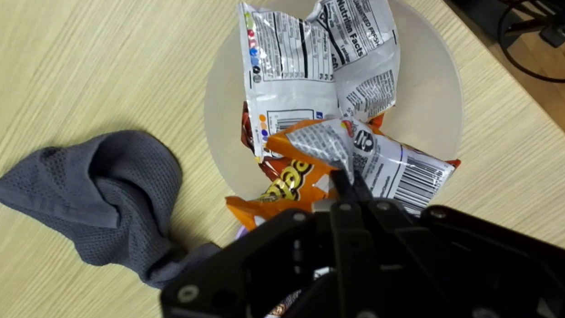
the translucent white bowl near column 430, row 74 depth beyond the bag near column 378, row 156:
13.7 centimetres
the spot at pixel column 11, row 234 range from camera:
49.1 centimetres
sensor-to-spot at pixel column 46, row 184 distance:
41.4 centimetres
the spot at pixel column 116, row 267 depth from viewpoint:
48.0 centimetres
the spot at pixel column 232, row 192 camera distance:
40.4 centimetres
the spot at pixel column 129, row 269/the spot at pixel column 87, row 123 farther from lens:
The spot at pixel column 129, row 269
